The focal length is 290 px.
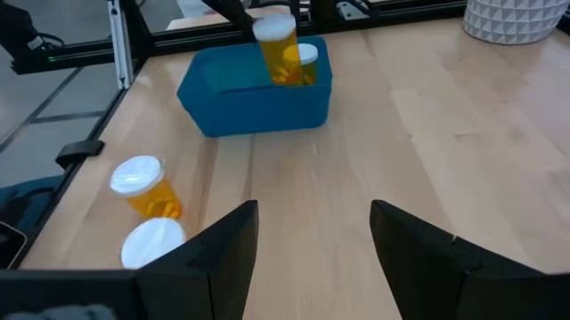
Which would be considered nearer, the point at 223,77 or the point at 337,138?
the point at 337,138

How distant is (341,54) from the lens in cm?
48.7

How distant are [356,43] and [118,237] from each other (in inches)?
18.35

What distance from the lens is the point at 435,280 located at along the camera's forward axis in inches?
2.66

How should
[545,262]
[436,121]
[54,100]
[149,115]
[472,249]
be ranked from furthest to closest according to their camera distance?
[54,100] → [149,115] → [436,121] → [545,262] → [472,249]

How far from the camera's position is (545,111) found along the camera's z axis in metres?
0.338

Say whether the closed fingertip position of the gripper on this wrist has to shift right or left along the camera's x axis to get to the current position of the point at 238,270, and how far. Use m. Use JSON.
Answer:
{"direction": "left", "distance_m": 0.024}

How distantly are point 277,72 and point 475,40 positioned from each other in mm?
365

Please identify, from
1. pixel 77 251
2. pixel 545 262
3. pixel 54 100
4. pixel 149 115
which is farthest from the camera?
pixel 54 100

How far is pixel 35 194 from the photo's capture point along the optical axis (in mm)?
326

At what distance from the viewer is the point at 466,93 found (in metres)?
0.379

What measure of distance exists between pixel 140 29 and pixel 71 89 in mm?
2295

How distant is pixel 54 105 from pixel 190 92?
2.435 metres

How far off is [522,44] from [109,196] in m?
0.620

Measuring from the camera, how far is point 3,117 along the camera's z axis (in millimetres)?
2122

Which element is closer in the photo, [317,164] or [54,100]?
[317,164]

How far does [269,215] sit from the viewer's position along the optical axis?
289mm

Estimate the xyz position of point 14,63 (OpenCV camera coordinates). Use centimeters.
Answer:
(-54.6, -19.9, 57.7)

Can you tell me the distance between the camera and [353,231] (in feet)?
0.872

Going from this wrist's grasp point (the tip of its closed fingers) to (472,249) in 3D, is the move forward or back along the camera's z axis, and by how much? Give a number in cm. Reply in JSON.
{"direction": "back", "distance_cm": 4.2}

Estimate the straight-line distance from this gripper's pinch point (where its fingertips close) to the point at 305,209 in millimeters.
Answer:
182

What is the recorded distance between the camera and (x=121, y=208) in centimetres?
31.8

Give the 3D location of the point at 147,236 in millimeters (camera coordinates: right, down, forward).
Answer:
(-102, 55, 211)

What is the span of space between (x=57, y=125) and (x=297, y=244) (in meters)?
2.330

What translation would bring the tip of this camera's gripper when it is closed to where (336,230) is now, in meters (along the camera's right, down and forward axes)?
(0.036, 0.045, 0.159)

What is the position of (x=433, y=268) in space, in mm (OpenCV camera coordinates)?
(35, 25, 68)

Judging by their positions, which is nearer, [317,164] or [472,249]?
[472,249]
